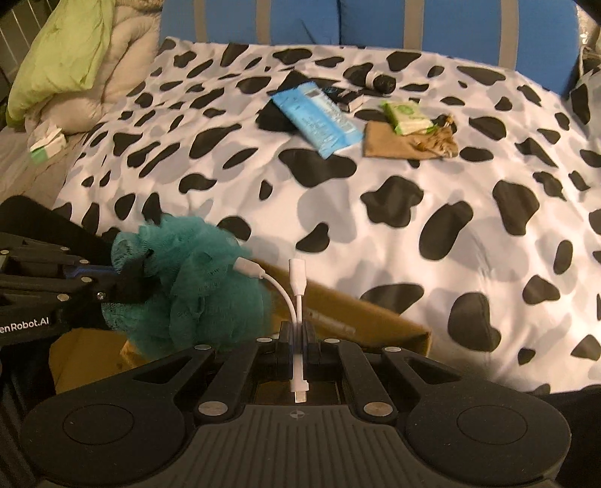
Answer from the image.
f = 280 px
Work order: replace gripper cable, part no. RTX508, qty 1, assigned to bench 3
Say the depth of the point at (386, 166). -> 13 inches
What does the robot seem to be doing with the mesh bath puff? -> It seems to be moving the mesh puff into or out of a cardboard box.
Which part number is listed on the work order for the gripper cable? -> The part number listed is RTX508.
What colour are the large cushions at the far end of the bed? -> The large cushions are blue.
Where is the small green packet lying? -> The small green packet is lying on a brown cloth-like item on the bed.
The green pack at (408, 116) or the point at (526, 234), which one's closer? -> the point at (526, 234)
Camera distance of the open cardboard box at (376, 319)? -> 9 inches
